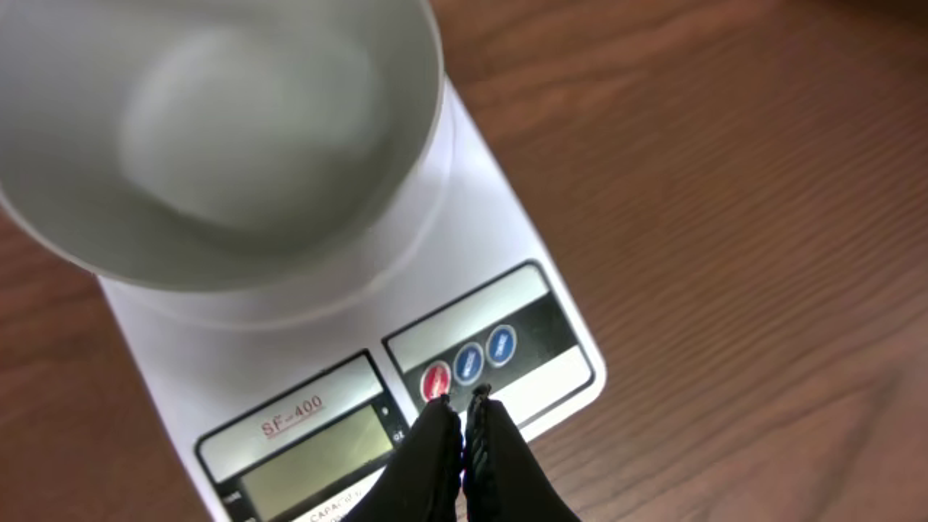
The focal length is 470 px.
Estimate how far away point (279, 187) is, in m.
0.163
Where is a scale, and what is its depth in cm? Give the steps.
Pixel: (295, 369)
Edge pixels: (171, 441), (536, 233)
Apparent size = √((536 − 171)² + (441 − 233)²) = 420 px
Actual size ≈ 15.2 cm
Distance from the camera = focal length × actual size ÷ apparent size = 470 × 15.2 ÷ 420 = 17.0 cm
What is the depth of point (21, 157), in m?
0.119
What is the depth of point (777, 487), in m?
0.202
